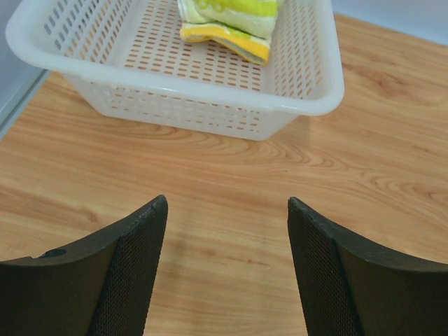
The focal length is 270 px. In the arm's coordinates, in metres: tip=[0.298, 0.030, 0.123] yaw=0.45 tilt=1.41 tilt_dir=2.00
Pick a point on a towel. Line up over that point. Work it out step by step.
Towel: pixel (241, 24)
Where the gripper would land: (207, 257)
Offset right in the picture ~ 0.026 m
Offset up in the picture ~ 0.276 m
Picture right, in the arm's axes = (cos(yaw), sin(yaw)) = (cos(0.45), sin(0.45)) = (0.900, 0.435)
Picture up, in the arm's axes = (-sin(yaw), cos(yaw)) = (-0.435, 0.900)
Move = offset right * picture right + offset up * picture up = 0.026 * (0.900, 0.435) + 0.276 * (-0.435, 0.900) = (-0.097, 0.260) m
Goal = tip + move = (0.298, 0.030) + (-0.097, 0.260) = (0.201, 0.290) m
Distance to move = sqrt((-0.097)**2 + 0.260**2) = 0.278 m
Already lined up (within 0.02 m)? 0.278 >= 0.02, so no
